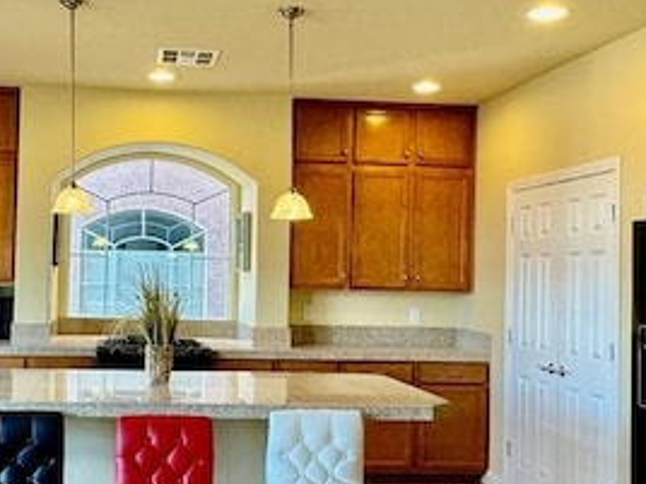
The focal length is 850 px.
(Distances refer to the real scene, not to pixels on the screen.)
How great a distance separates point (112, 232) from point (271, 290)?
129cm

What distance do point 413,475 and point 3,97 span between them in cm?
383

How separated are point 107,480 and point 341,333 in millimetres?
3084

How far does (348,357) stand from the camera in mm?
5684

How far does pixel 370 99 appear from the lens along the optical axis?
242 inches

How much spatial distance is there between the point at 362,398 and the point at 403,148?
3146mm

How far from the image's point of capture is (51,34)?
4319 millimetres

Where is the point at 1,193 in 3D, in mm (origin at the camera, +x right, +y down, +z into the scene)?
(-2202, -333, 5568)

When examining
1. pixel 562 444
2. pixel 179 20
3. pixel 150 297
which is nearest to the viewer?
pixel 150 297

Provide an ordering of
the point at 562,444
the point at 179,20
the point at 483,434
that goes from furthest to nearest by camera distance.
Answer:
1. the point at 483,434
2. the point at 562,444
3. the point at 179,20

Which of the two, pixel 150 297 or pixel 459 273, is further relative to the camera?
pixel 459 273

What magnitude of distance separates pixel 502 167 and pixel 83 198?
3.08 meters

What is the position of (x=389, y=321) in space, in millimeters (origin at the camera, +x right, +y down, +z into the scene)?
(476, 597, 6491)

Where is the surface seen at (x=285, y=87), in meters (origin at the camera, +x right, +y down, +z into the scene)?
(-0.26, -1.03, 5.73)

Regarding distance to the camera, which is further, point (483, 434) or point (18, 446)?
point (483, 434)

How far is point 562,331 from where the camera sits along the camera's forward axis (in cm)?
509

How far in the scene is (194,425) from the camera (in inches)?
121

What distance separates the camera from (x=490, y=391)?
6008mm

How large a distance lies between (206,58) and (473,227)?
249 centimetres

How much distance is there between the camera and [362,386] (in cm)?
380

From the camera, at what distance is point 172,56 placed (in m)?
4.81

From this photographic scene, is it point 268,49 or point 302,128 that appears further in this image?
point 302,128

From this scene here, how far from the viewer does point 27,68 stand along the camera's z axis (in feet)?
16.7
